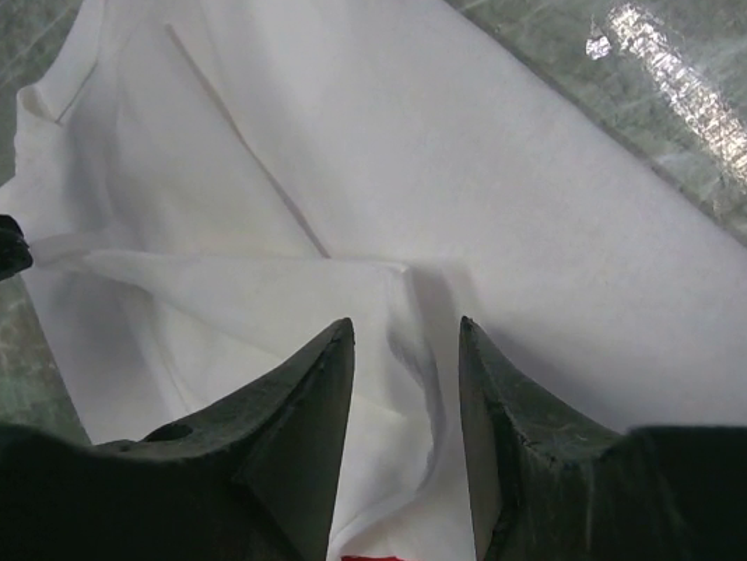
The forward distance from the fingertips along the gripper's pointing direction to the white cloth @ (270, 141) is 8 cm.
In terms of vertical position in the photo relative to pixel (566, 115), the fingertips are further down.
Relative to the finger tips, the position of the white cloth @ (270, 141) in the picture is higher.
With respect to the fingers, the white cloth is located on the left.
